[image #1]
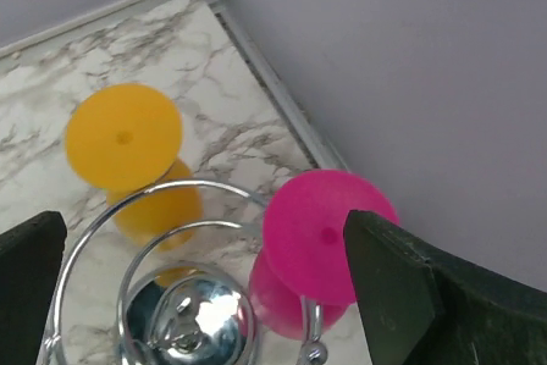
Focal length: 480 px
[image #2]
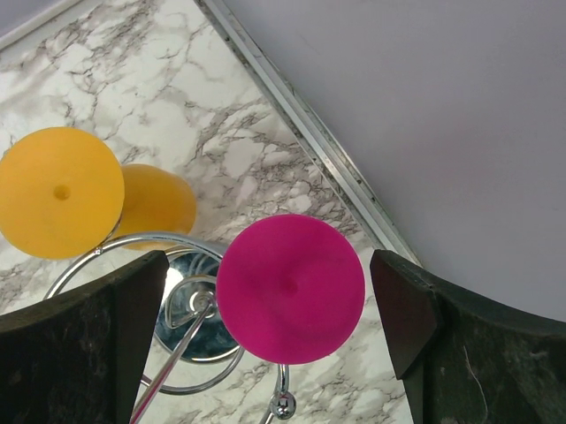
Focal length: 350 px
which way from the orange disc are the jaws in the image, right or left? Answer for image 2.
right
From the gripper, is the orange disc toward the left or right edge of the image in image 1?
left
